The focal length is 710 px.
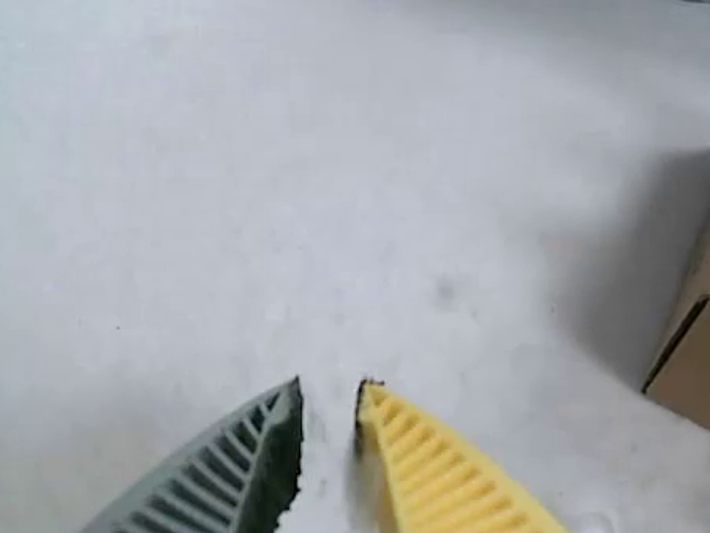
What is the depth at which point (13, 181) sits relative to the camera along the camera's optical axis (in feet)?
0.889

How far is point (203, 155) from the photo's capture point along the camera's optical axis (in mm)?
288

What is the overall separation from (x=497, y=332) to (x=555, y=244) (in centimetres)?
5.1

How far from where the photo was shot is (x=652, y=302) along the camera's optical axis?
253mm

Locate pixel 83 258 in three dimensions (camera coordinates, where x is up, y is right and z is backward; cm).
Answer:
(0.3, -9.5, -24.8)

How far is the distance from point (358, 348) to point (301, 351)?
0.73 inches

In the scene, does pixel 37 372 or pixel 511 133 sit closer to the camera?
pixel 37 372

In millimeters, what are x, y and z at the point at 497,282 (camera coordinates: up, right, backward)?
(-6, 51, -254)

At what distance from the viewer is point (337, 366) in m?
0.227

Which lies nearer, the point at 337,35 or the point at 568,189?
the point at 568,189

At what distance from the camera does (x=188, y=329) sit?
9.14 inches

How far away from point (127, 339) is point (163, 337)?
0.011 m

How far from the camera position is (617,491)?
20.5 cm

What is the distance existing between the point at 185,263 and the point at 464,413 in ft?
0.355

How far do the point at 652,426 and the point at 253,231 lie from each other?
0.487 feet

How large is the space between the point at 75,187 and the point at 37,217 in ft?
0.063

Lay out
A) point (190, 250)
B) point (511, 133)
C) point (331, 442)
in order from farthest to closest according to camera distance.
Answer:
point (511, 133) > point (190, 250) > point (331, 442)

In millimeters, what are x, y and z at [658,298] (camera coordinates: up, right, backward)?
(-11, 108, -255)

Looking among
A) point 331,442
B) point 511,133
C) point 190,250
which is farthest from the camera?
point 511,133

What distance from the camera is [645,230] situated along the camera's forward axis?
10.92 inches

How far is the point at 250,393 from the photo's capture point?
0.218 m

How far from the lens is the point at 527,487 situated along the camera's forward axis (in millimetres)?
204

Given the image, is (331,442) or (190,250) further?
(190,250)
